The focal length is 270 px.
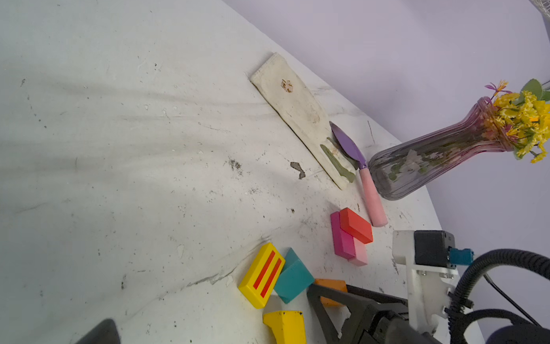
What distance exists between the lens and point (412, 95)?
0.73 metres

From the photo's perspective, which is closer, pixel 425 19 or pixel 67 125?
pixel 67 125

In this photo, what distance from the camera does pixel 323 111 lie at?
53.8 cm

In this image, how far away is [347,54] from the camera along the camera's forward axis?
0.61 m

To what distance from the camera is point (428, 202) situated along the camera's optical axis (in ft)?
2.61

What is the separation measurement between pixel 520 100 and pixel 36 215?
2.112ft

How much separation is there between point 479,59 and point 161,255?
785 millimetres

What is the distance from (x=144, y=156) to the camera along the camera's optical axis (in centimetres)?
24.7

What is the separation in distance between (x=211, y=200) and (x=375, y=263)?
31.4cm

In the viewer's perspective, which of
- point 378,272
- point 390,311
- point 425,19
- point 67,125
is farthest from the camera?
point 425,19

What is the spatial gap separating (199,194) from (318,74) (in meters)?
0.47

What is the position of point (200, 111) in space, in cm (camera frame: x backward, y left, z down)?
(-32.2, 9.2, -6.9)

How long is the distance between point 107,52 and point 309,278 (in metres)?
0.31

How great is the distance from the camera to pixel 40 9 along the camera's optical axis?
0.779 ft

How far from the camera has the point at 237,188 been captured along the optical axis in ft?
1.02

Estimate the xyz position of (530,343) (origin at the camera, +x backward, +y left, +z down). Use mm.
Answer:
(-165, -149, 95)

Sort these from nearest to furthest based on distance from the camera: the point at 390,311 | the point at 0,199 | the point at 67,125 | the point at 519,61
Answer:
the point at 0,199 < the point at 67,125 < the point at 390,311 < the point at 519,61

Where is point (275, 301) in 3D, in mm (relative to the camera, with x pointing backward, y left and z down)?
(-279, 1, 129)

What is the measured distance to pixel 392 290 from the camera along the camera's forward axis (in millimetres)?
454

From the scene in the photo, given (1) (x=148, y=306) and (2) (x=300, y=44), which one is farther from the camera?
(2) (x=300, y=44)

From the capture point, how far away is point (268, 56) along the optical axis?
50.0cm

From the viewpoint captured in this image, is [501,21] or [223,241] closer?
[223,241]

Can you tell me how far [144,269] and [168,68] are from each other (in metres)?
0.22
